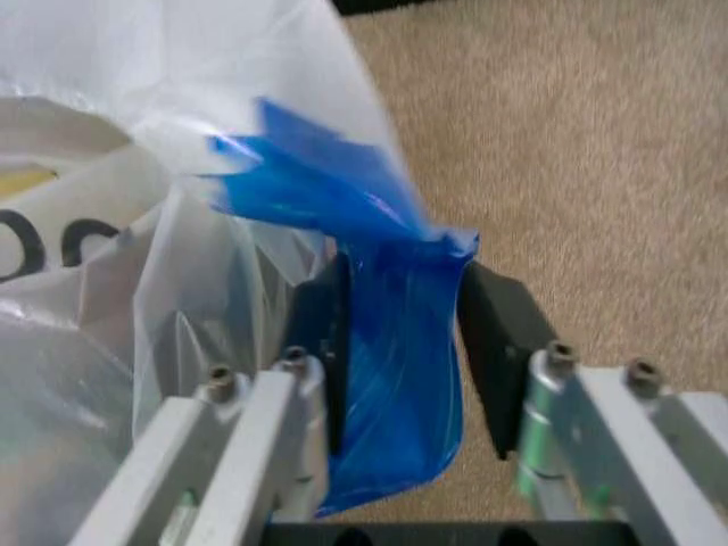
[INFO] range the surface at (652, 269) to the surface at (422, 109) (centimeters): 26
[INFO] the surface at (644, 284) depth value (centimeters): 33
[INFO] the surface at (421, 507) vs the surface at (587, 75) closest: surface at (421, 507)
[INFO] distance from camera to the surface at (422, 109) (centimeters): 43
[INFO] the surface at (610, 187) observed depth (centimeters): 36
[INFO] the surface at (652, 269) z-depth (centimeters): 33
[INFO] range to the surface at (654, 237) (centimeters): 33
